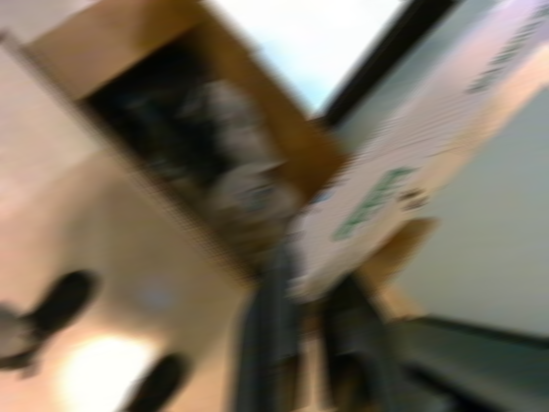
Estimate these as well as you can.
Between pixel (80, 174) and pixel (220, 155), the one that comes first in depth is pixel (220, 155).
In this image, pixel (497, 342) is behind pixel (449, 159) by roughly 0.471 m.
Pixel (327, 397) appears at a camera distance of 0.076 m.
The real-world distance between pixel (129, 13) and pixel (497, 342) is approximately 0.696 m.
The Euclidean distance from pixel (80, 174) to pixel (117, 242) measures 0.147 m.
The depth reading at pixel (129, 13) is 0.415 m.
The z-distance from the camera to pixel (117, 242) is 0.656 m.
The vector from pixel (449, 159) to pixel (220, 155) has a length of 0.478 m.
